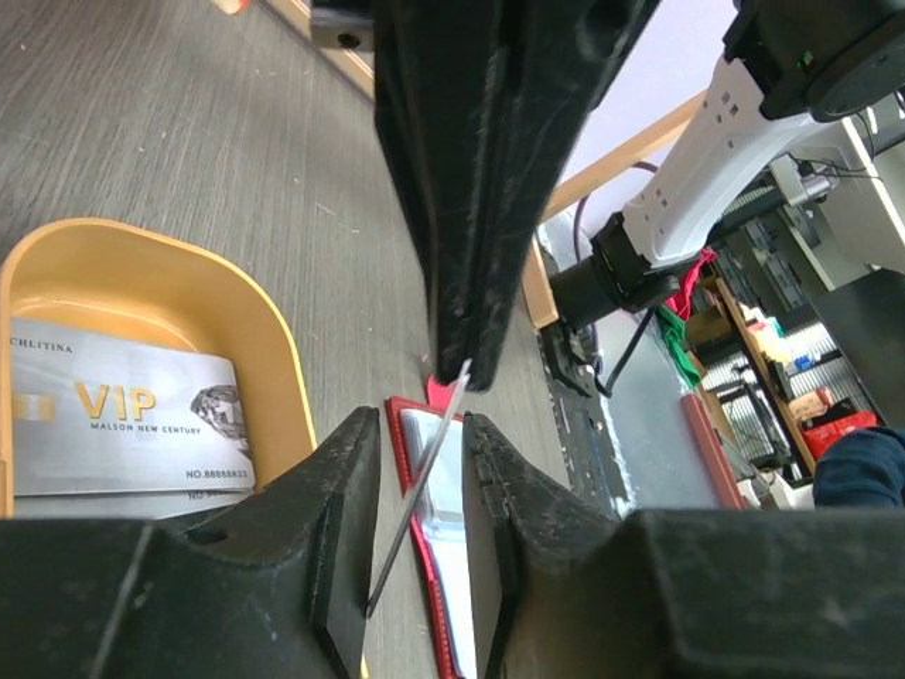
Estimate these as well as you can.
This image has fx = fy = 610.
Operator: Determine whether the gripper fingers lie to the left or right of the tan tray at (101, 276) in image coordinates.
[A] left [B] right
Robot: [B]
Operator: Considering only the image's vertical axis, to reach the tan tray at (101, 276), which way does the silver VIP card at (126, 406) need to move?
[A] down [B] up
Robot: [B]
Operator: Is the silver VIP card to be moved right or left in the image to line up with the gripper, which stays still?
[A] left [B] right
Robot: [B]
